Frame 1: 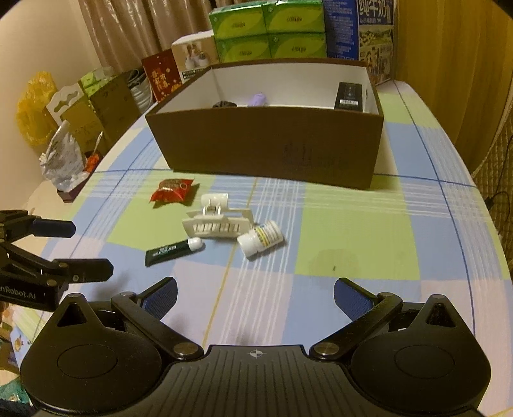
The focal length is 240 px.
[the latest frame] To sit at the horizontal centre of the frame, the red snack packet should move right.
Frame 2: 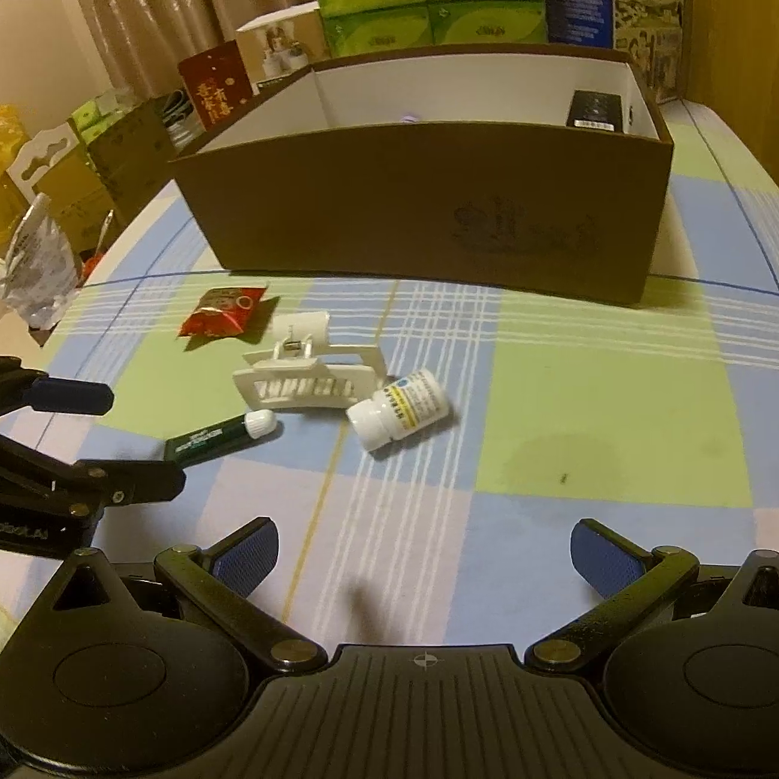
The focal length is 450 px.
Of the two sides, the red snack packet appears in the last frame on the left.
